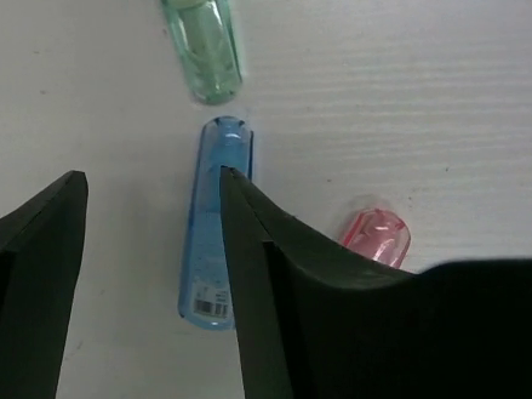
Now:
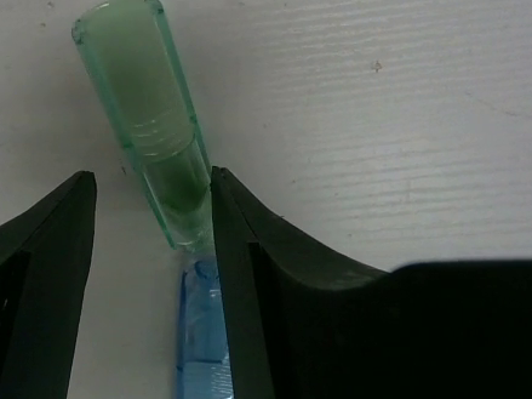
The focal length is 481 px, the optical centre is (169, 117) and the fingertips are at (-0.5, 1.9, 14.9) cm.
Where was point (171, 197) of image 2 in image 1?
[196, 45]
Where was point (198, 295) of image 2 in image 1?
[214, 140]
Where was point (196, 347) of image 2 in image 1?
[207, 195]
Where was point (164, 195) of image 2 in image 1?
[190, 44]
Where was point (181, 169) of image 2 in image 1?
[205, 19]
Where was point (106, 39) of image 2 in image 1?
out of view
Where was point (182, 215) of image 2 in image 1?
[207, 61]
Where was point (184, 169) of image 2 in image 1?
[208, 20]
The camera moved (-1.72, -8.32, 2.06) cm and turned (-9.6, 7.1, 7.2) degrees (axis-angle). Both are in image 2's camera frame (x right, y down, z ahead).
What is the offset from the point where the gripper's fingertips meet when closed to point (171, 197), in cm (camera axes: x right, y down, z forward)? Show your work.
Match in image 1: (196, 45)
Lens distortion: small
With the camera's turn undone = (196, 45) rotated by (9.6, -7.1, -7.2) degrees = (121, -40)
Shift in y = -40 − 197 = -237 px
Pixels from centre = -40 − 117 = -157 px
Depth = (focal length × move down − pixels from centre × move ahead) ÷ shift = (481 × (-8.32) − (-157) × 2.06) ÷ (-237) = (-4001.92 − (-323.42)) ÷ (-237) = -3678.5 ÷ (-237) = 15.5 cm
Right of the camera = (x − centre x) × depth ÷ focal length = (171 − 169) × 15.5 ÷ 481 = 0.1 cm
Down from the camera = (y − centre y) × depth ÷ focal length = (197 − 117) × 15.5 ÷ 481 = 2.6 cm
From the fingertips = (right, down, depth) − fingertips = (0.1, 2.6, 15.5) − (-0.5, 1.9, 14.9) = (0.6, 0.7, 0.6) cm
Would closing now pinch that exact spot? yes
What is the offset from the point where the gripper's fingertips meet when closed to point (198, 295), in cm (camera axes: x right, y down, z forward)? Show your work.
Match in image 1: (214, 140)
Lens distortion: small
With the camera's turn undone = (214, 140) rotated by (9.6, -7.1, -7.2) degrees = (152, 57)
Shift in y = 57 − 295 = -238 px
Pixels from centre = 57 − 117 = -60 px
Depth = (focal length × move down − pixels from centre × move ahead) ÷ shift = (481 × (-8.32) − (-60) × 2.06) ÷ (-238) = (-4001.92 − (-123.6)) ÷ (-238) = -3878.32 ÷ (-238) = 16.3 cm
Right of the camera = (x − centre x) × depth ÷ focal length = (198 − 169) × 16.3 ÷ 481 = 1.0 cm
Down from the camera = (y − centre y) × depth ÷ focal length = (295 − 117) × 16.3 ÷ 481 = 6.0 cm
From the fingertips = (right, down, depth) − fingertips = (1.0, 6.0, 16.3) − (-0.5, 1.9, 14.9) = (1.5, 4.1, 1.4) cm
Would closing now pinch that exact spot? no
